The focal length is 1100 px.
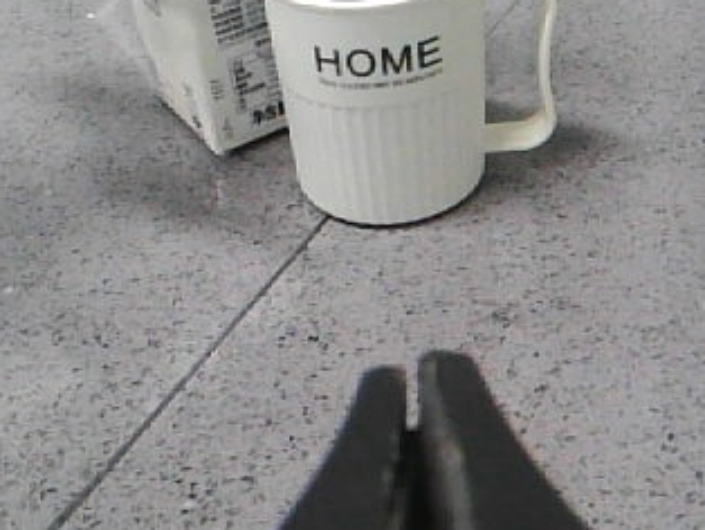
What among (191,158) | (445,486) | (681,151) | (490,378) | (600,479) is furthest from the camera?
(191,158)

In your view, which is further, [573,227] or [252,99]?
[252,99]

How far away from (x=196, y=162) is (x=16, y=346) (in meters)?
0.12

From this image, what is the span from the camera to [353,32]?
1.179ft

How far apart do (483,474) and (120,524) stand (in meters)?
0.26

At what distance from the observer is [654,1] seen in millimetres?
541

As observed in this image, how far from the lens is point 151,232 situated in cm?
43.4

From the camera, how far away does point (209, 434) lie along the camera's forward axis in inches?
13.78

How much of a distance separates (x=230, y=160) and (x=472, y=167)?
0.361ft

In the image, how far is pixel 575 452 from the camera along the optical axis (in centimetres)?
32.9

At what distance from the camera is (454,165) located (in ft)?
1.34

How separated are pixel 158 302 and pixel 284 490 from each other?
0.10m

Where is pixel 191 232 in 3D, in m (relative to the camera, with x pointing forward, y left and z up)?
(0.431, 0.062, 0.013)

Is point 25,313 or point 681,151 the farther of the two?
point 681,151

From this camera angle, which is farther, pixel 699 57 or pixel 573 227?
pixel 699 57

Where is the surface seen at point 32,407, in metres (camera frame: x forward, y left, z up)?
(0.368, 0.102, -0.045)

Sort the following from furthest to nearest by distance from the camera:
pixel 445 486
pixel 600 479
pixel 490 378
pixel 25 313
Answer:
pixel 25 313
pixel 490 378
pixel 600 479
pixel 445 486

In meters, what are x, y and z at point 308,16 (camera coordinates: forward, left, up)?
(0.361, 0.015, 0.082)

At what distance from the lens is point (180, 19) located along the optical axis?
1.394ft

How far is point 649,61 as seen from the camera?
49.6 cm

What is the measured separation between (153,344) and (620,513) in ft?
0.54

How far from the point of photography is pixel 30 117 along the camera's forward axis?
0.51 m

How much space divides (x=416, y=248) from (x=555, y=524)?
1.072ft
